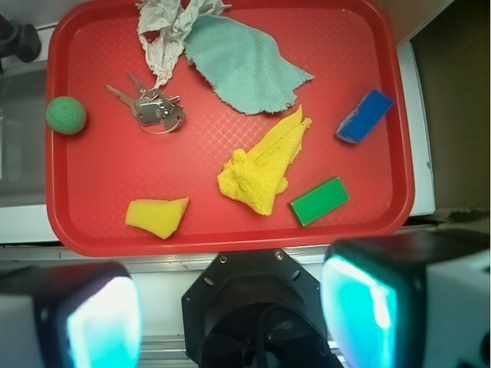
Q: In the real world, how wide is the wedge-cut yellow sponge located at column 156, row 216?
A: ~1.6 inches.
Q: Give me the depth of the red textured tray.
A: ~10.8 inches.
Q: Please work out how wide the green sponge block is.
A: ~1.2 inches.
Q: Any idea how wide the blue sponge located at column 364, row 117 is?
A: ~1.2 inches.
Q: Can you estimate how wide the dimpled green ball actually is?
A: ~1.6 inches.
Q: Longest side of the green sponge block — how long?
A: ~2.5 inches.
